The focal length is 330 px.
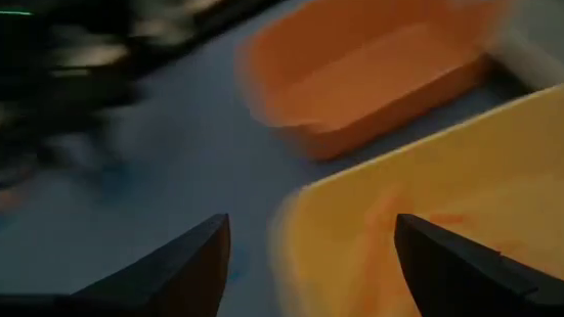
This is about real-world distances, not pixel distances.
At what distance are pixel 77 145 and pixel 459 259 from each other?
0.56 meters

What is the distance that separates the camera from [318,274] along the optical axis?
220 mm

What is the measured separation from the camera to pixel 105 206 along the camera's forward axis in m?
0.41

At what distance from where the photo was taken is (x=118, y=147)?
466 mm

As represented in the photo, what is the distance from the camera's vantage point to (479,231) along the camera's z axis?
0.755ft

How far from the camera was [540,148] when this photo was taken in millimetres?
215

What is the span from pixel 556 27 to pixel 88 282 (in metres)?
0.52

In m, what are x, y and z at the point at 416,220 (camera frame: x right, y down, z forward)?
(0.040, 0.019, 0.098)

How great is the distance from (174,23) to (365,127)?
1.383ft

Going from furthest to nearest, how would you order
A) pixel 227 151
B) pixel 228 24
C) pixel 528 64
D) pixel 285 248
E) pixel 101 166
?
pixel 228 24, pixel 101 166, pixel 227 151, pixel 528 64, pixel 285 248

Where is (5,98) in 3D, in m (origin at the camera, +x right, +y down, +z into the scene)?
(-0.254, -0.055, 0.305)

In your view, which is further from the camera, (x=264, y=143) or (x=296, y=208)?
(x=264, y=143)

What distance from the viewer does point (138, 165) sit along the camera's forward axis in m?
0.43

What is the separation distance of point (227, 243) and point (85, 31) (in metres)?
0.47

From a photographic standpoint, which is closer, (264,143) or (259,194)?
(259,194)

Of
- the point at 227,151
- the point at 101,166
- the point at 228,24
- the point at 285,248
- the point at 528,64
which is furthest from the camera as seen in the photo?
the point at 228,24

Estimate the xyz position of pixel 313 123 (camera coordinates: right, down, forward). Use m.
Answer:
(0.024, -0.027, 0.257)

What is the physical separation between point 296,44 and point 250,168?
14.0cm

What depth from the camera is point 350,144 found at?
29.5 centimetres

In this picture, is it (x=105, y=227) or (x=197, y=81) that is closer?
(x=105, y=227)

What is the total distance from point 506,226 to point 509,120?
0.08 m

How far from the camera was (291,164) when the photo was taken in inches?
13.16

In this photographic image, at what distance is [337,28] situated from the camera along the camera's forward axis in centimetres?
35.6
